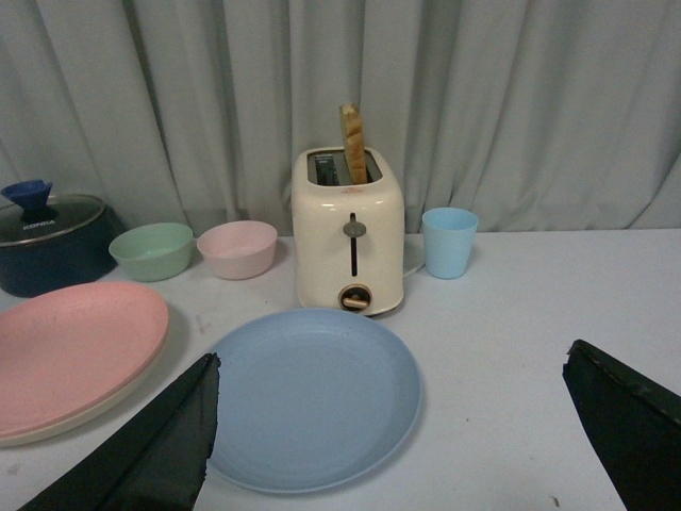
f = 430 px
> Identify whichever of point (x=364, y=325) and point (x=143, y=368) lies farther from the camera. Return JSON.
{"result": "point (x=364, y=325)"}
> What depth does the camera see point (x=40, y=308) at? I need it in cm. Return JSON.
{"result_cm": 52.8}
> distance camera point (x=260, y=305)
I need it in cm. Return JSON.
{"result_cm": 56.3}
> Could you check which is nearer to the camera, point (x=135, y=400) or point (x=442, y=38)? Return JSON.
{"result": "point (x=135, y=400)"}
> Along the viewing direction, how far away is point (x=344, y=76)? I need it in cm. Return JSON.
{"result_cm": 57.5}
